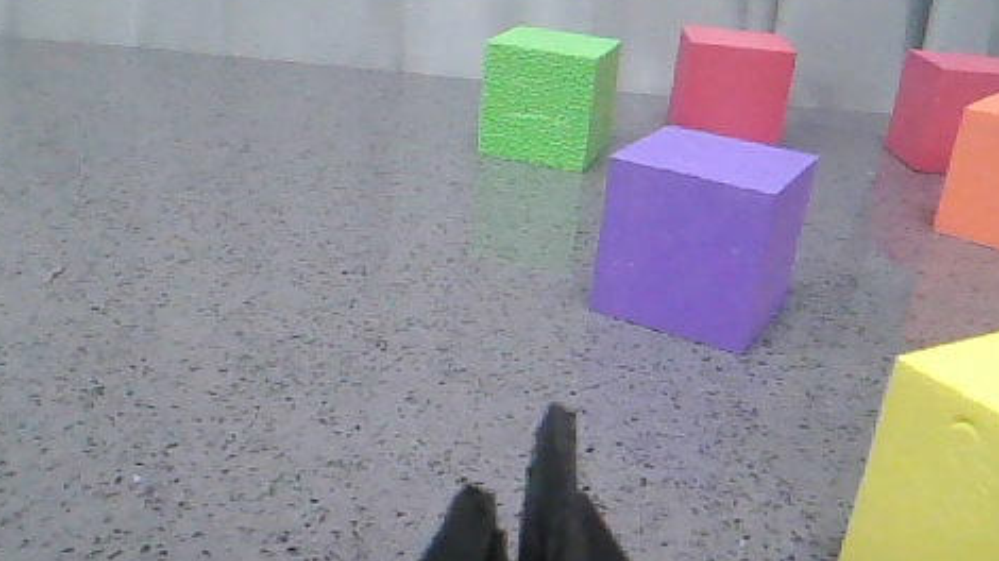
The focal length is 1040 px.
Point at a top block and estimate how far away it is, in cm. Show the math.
Position in the image: (547, 105)
Opposite edges: (539, 162), (556, 31)
Apparent size = sqrt((556 - 539)**2 + (162 - 31)**2) = 132 px
True size ~ 7.1 cm
Distance = focal length * true size / apparent size = 1040 * 7.1 / 132 = 55.9 cm
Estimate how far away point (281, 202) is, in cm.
46.6
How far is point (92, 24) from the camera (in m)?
0.716
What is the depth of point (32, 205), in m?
0.434
